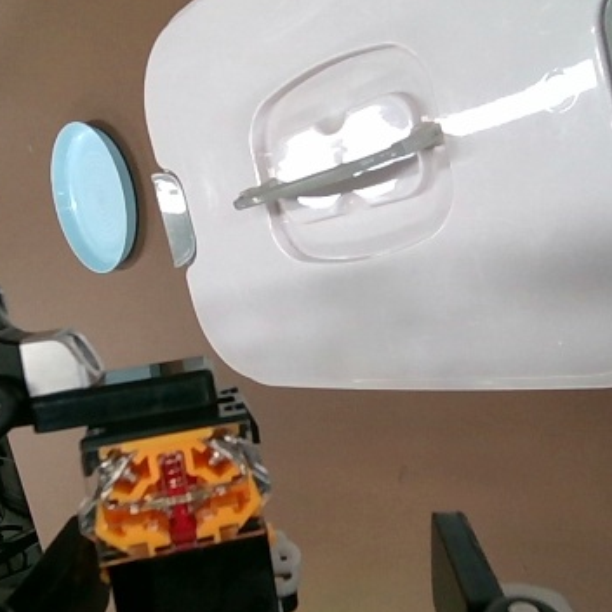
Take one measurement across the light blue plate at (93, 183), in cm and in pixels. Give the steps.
Physical size: about 18.2 cm
Opposite edges: (84, 124), (105, 272)
Apparent size = sqrt((105 - 84)^2 + (272 - 124)^2) = 149 px
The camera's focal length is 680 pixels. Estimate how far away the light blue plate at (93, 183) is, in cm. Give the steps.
Distance from the camera = focal length * physical size / apparent size = 680 * 18.2 / 149 = 83.1 cm
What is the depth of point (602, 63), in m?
0.236
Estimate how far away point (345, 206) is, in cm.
34.5
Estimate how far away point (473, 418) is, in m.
0.507
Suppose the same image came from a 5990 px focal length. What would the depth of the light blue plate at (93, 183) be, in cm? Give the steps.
Distance from the camera = focal length * physical size / apparent size = 5990 * 18.2 / 149 = 731.7 cm
